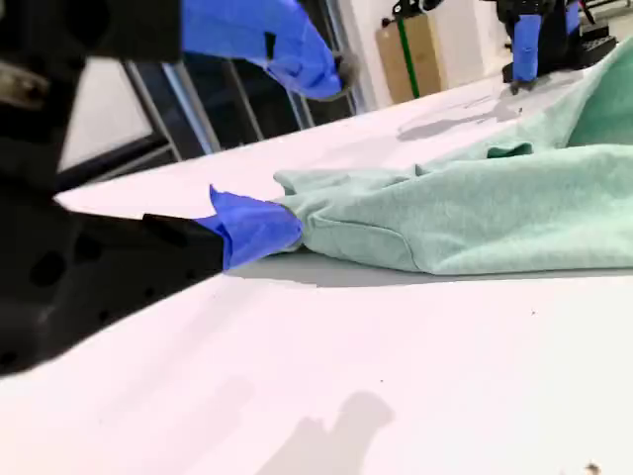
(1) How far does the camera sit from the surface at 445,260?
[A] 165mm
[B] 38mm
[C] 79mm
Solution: [A]
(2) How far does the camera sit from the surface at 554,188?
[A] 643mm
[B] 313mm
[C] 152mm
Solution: [C]
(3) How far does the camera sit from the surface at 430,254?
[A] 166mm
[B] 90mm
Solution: [A]
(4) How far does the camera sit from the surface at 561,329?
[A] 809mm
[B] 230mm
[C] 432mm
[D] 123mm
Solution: [D]
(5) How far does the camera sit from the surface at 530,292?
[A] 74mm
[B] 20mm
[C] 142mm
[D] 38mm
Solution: [C]
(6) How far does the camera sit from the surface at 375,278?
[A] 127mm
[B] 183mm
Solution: [B]
